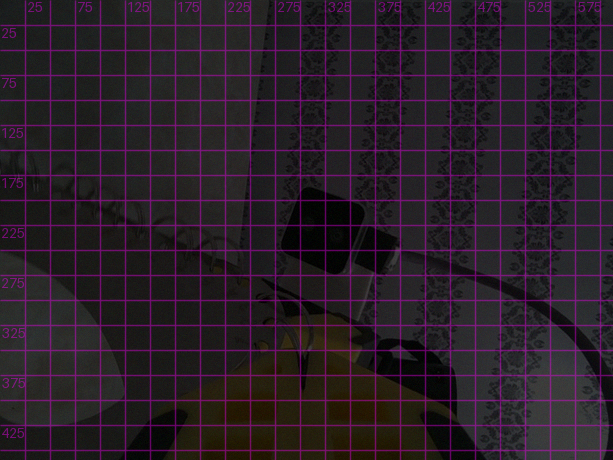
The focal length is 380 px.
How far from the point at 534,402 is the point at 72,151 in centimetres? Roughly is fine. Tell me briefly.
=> Somewhere around 73 centimeters.
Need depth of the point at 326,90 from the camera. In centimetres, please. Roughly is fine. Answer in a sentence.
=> It's roughly 68 centimeters from the lens.
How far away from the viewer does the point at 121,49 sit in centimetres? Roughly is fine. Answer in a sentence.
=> I'd estimate 31 centimeters.
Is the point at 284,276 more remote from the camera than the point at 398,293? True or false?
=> False
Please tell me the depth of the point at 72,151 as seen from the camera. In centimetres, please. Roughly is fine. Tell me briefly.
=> 28 centimeters or so.
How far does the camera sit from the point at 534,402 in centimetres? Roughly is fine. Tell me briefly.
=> 61 centimeters from the camera.
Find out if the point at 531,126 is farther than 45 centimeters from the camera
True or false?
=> True
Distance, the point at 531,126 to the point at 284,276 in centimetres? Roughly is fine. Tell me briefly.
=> Approximately 57 centimeters.
